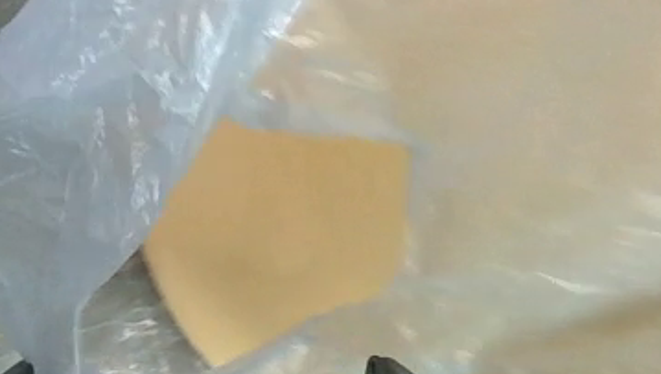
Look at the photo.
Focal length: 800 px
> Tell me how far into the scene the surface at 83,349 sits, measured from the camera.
About 23.4 centimeters from the camera.
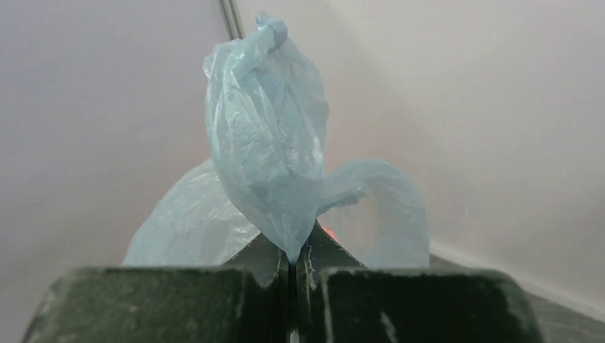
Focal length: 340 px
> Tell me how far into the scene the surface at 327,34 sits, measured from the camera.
About 68.2 centimeters from the camera.
